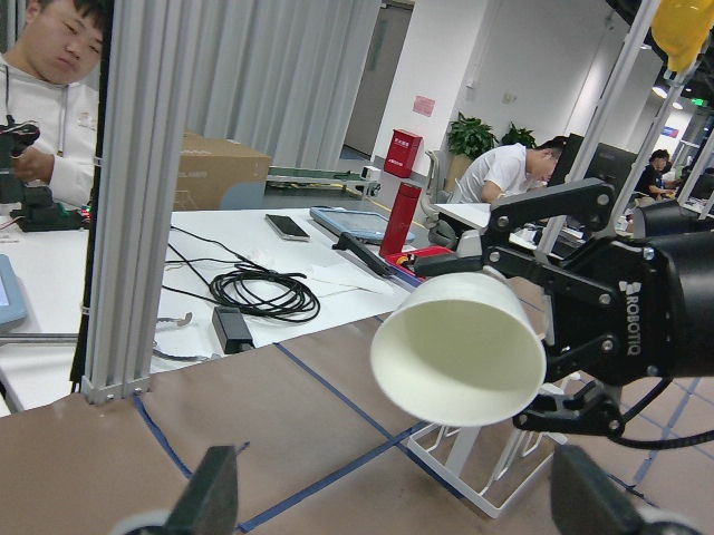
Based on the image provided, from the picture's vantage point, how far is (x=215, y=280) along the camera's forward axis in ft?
3.416

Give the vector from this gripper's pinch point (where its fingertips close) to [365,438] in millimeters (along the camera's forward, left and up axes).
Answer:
(480, 6, -152)

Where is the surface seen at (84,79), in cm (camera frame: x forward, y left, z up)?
(138.4, 73.9, 51.0)

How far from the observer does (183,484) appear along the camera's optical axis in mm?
504

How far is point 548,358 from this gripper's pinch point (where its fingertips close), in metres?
0.169

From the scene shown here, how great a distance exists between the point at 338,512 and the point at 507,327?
343mm

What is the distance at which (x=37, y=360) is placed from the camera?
71.0 cm

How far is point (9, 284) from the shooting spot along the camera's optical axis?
2.591 feet

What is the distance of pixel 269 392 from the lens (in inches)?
26.31

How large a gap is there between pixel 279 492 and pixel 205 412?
135 millimetres

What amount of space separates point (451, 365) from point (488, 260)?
0.064 m

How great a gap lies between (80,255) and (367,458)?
28.43 inches

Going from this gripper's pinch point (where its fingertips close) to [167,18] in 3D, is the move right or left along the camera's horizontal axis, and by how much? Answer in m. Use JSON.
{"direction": "left", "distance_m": 0.173}

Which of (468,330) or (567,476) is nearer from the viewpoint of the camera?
(567,476)

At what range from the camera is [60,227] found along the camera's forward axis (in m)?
1.080

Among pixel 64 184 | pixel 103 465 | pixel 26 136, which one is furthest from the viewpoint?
pixel 64 184

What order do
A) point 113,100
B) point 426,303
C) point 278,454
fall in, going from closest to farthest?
point 426,303
point 113,100
point 278,454

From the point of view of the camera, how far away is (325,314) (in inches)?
42.13

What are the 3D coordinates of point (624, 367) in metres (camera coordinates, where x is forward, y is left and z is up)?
(0.284, -0.145, -0.054)

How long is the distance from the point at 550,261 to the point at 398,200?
3.699 ft

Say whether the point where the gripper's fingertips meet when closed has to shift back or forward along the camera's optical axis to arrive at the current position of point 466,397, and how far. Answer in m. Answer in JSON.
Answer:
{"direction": "forward", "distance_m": 0.129}

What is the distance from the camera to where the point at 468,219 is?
2.258 meters

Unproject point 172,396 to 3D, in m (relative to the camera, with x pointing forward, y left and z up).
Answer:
(0.610, 0.221, -0.149)

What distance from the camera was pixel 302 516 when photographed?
0.509 meters

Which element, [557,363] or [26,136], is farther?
[26,136]

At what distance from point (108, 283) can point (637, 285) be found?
0.451 m
